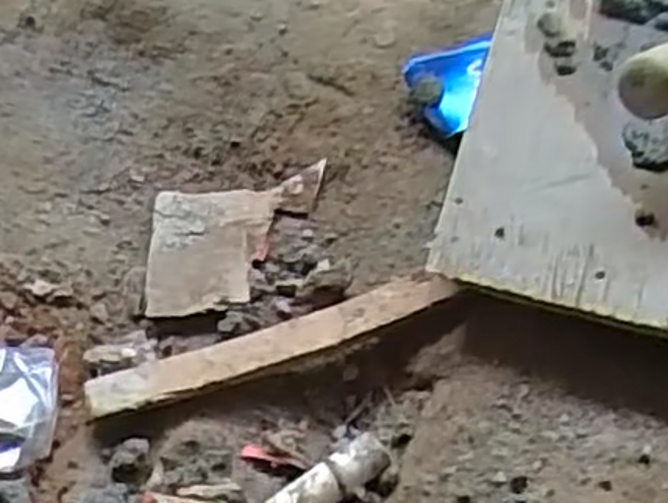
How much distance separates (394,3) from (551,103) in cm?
12.9

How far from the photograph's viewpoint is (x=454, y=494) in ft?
1.579

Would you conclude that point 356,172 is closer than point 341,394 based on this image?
No

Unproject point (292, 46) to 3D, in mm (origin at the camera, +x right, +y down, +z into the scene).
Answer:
(-26, -130, 642)

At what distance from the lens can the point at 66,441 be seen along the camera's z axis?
1.680ft

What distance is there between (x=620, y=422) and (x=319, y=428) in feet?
0.473

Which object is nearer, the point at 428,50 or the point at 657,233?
the point at 657,233

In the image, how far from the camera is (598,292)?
0.499 m

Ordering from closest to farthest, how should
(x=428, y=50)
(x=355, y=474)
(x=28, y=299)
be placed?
(x=355, y=474) < (x=28, y=299) < (x=428, y=50)

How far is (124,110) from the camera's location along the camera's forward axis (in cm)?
64.1

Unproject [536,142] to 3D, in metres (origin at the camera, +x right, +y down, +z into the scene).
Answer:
(0.108, -0.059, 0.564)

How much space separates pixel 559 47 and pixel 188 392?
29.9 centimetres

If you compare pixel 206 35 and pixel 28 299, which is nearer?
pixel 28 299

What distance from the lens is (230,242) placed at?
0.580m

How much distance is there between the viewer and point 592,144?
1.845 ft

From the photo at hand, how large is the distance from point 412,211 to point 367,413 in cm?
12.2

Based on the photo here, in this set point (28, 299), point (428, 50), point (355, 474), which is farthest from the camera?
point (428, 50)

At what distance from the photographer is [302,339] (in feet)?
1.721

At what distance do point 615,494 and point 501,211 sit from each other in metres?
0.146

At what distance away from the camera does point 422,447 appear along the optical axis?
49.8 centimetres

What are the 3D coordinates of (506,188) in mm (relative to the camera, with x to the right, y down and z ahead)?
(89, -33, 540)

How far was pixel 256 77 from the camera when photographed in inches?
25.11

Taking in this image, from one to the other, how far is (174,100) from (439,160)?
0.174 meters
